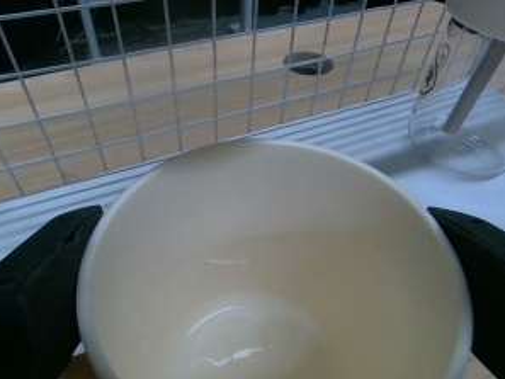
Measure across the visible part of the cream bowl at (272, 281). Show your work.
True size ≈ 7.8 cm
Edges: (80, 273), (461, 273)
Size in the image = 461 - 80 = 381 px
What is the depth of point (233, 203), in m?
0.10
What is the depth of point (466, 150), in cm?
21.4
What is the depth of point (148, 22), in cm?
186.3
